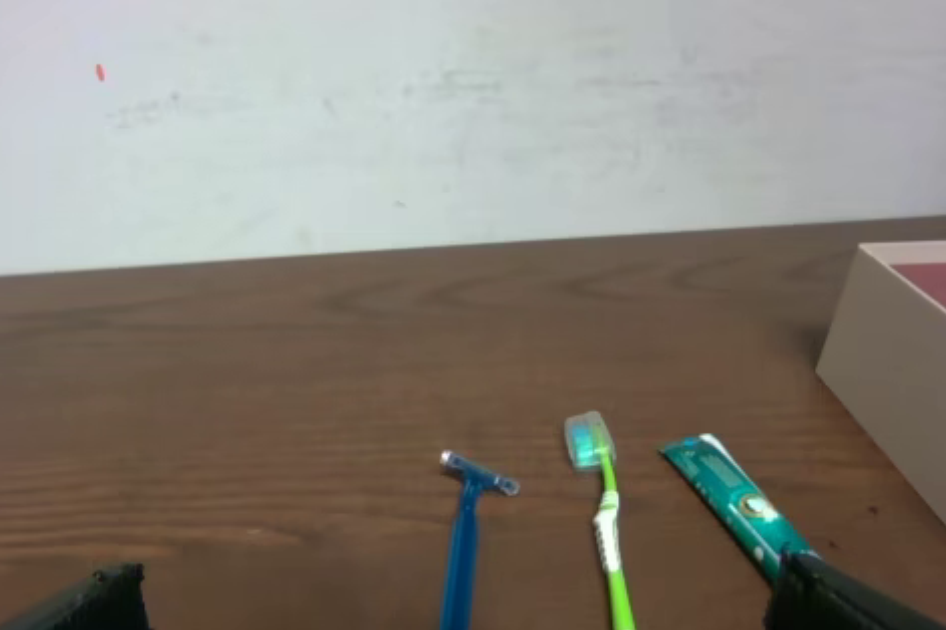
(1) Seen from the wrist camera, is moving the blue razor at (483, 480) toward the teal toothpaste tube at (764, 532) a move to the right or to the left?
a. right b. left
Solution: a. right
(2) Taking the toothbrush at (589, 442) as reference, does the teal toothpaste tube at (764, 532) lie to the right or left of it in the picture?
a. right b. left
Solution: a. right
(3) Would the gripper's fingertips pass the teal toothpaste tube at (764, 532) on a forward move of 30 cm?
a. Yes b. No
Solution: a. Yes
